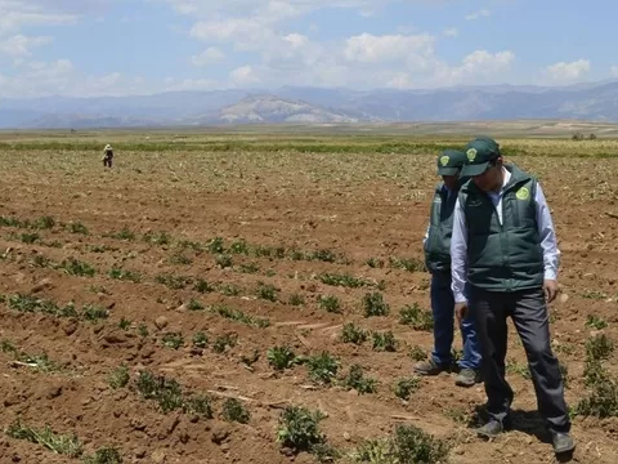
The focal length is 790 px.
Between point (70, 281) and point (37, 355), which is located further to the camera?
point (70, 281)

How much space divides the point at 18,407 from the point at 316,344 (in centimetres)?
303

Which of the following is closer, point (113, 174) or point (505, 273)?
point (505, 273)

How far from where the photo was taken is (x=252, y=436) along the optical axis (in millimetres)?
6238

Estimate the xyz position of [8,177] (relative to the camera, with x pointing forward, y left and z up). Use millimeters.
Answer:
(29133, 10977, 1998)

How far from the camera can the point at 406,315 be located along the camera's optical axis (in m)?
9.50

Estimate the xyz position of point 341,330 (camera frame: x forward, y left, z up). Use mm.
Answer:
(8956, -371, -1113)

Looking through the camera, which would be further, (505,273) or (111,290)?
(111,290)

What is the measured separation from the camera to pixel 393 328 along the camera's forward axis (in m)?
9.23

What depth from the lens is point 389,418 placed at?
657 centimetres

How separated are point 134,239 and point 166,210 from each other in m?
3.87

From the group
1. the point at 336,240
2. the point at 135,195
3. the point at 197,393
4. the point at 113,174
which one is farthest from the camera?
the point at 113,174

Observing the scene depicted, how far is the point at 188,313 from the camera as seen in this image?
9.55 m

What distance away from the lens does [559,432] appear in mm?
5771

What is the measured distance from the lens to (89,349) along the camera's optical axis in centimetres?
848

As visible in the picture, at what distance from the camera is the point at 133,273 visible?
11868 millimetres

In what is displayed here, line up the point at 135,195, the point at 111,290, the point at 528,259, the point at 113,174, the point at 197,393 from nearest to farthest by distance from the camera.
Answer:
the point at 528,259, the point at 197,393, the point at 111,290, the point at 135,195, the point at 113,174

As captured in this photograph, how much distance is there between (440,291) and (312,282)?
416 cm

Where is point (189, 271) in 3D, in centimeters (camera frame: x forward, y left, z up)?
(1222, 183, -60)

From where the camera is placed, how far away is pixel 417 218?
17.5 m

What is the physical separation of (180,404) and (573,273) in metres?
7.43

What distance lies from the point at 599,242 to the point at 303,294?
21.8ft

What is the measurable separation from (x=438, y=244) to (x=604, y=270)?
6.25 metres
